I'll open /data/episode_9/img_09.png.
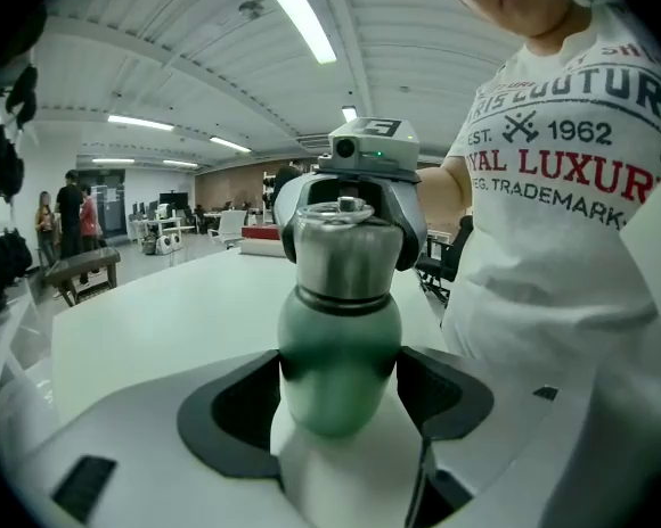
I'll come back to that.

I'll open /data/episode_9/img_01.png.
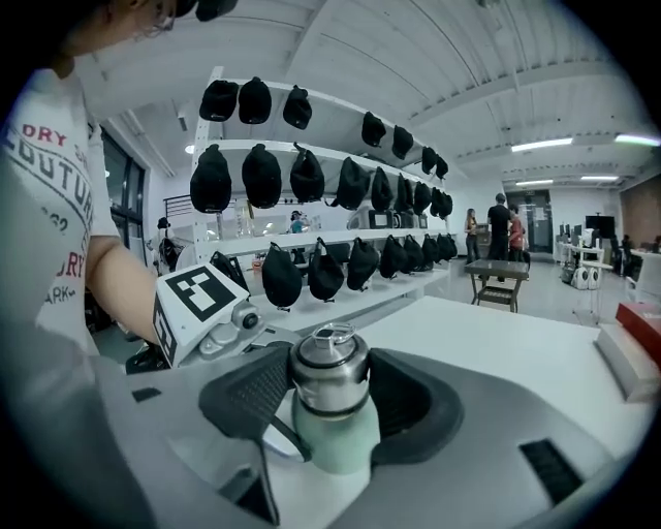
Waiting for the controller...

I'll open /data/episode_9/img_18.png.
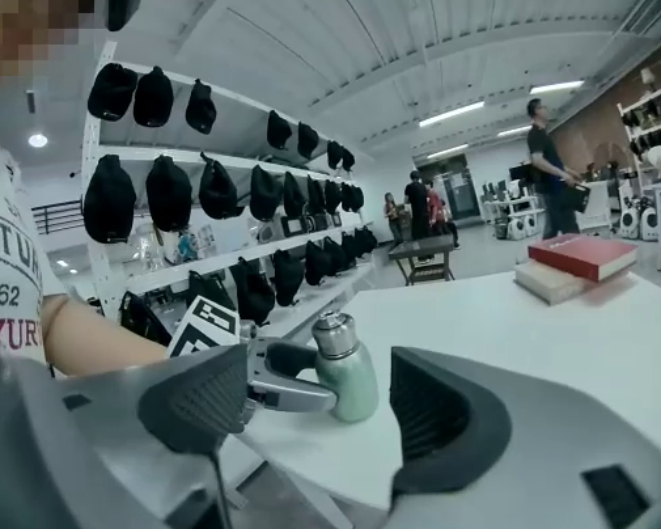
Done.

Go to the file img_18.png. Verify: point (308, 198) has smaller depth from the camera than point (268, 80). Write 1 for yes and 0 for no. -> 1
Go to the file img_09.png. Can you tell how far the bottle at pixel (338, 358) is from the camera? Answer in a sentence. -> The bottle at pixel (338, 358) is at a depth of 8.5 cm.
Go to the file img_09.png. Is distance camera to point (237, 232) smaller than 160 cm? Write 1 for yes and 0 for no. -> 0
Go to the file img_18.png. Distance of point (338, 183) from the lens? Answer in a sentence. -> In camera coordinates, point (338, 183) has a depth of 156.3 cm.
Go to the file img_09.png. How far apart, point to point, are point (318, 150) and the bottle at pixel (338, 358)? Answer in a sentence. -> Point (318, 150) and the bottle at pixel (338, 358) sit about 520.5 cm from each other.
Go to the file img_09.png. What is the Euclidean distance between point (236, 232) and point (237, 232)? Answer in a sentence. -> Point (236, 232) and point (237, 232) are 2.7 cm apart.
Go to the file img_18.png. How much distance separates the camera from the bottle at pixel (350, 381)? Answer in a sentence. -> Looking through the camera, the bottle at pixel (350, 381) is about 21.7 cm away.
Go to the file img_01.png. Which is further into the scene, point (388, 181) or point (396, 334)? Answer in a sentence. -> Comparing point (396, 334) and point (388, 181), the more distant object is point (388, 181).
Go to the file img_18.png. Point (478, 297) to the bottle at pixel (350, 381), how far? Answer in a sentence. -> The straight-line distance between point (478, 297) and the bottle at pixel (350, 381) is 41.2 cm.
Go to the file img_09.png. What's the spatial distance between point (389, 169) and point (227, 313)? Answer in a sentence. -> As the crow flies, point (389, 169) to point (227, 313) is 27.7 cm.
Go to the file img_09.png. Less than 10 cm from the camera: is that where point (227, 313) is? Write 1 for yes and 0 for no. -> 0
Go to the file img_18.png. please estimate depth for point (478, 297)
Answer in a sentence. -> Point (478, 297) is at a depth of 43.6 cm.
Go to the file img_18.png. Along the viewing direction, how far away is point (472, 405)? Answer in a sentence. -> The camera is separated from point (472, 405) by 4.2 cm.
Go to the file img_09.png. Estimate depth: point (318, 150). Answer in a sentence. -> The range from the camera to point (318, 150) is 419.6 cm.
